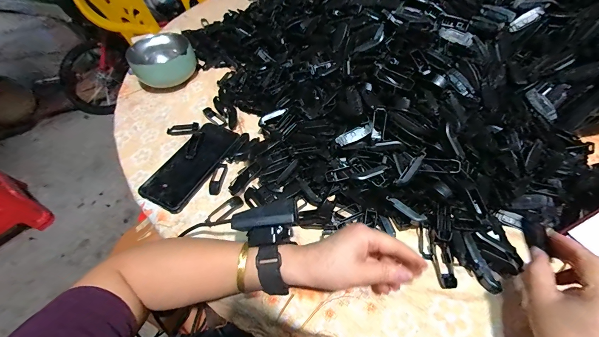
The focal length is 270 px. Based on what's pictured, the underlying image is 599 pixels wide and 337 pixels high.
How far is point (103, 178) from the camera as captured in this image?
4.616ft

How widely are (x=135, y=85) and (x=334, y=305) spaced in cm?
58.2

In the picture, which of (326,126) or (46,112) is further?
(46,112)

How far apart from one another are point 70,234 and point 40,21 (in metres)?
1.421

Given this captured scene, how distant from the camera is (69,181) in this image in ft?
4.634

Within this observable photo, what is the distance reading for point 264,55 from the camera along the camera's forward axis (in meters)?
0.553

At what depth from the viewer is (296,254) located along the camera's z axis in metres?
0.270

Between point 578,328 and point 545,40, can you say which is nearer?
point 578,328

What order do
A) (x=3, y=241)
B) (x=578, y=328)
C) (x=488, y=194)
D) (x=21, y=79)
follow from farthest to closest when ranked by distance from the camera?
(x=21, y=79)
(x=3, y=241)
(x=488, y=194)
(x=578, y=328)

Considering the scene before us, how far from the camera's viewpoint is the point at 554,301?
237 millimetres

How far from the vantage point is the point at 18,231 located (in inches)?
45.55

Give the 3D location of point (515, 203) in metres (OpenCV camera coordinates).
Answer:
(0.284, 0.047, 0.354)

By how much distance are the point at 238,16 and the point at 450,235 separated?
0.598m

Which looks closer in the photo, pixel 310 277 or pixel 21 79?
pixel 310 277

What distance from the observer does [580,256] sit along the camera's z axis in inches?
9.54

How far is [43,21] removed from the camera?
5.509ft

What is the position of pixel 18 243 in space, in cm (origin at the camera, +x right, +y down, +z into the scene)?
(-122.0, 32.7, 116.5)

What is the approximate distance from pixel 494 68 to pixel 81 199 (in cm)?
165.8

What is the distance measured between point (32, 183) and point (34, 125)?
0.452 meters

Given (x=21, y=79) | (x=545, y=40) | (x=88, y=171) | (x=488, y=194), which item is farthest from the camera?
(x=21, y=79)

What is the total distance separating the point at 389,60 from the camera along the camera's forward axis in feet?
1.334

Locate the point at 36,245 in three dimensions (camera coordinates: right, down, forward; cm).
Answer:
(-116.5, 34.1, 119.0)

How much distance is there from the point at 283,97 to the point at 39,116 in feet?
6.544
